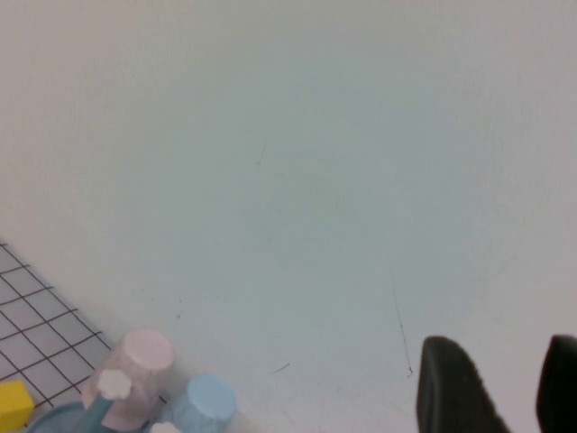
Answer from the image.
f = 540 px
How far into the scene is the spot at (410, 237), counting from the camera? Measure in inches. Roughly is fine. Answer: 18
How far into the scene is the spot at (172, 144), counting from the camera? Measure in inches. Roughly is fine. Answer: 21
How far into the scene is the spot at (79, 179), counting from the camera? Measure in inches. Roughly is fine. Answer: 24
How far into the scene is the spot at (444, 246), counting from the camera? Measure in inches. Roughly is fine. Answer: 17
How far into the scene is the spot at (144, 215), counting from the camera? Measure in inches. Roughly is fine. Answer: 23
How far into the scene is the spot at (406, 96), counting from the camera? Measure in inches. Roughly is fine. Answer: 17
